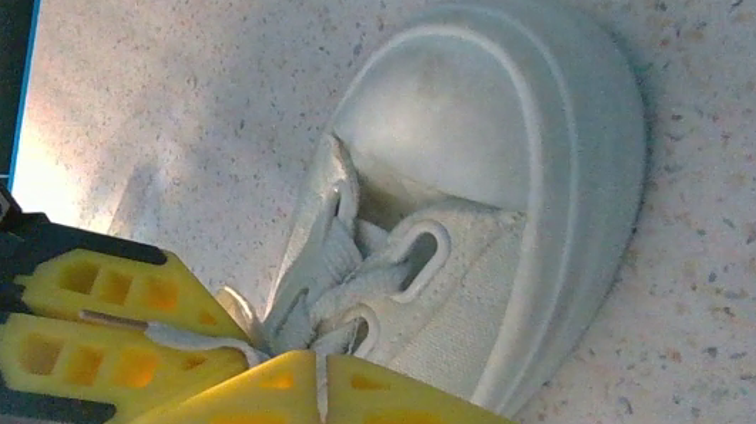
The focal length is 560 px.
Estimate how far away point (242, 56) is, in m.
0.292
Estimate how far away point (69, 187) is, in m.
0.486
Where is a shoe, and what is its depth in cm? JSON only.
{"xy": [473, 192], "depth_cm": 13.1}
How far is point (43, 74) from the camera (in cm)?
55.1
